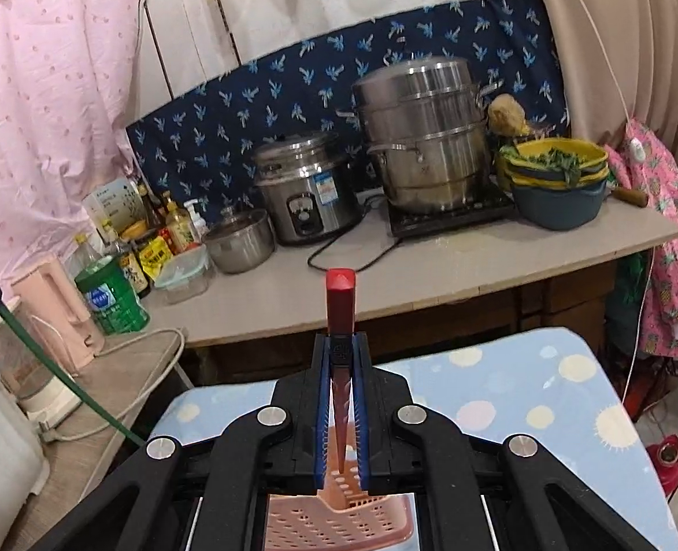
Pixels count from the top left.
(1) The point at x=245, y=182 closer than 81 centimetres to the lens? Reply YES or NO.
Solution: NO
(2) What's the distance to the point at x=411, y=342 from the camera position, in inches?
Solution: 29 inches
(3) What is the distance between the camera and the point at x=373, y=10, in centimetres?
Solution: 91 centimetres
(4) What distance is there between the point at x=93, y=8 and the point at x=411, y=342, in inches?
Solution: 55 inches
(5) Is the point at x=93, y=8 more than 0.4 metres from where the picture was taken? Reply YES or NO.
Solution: YES
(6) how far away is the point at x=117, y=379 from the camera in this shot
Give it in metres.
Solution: 0.56 metres
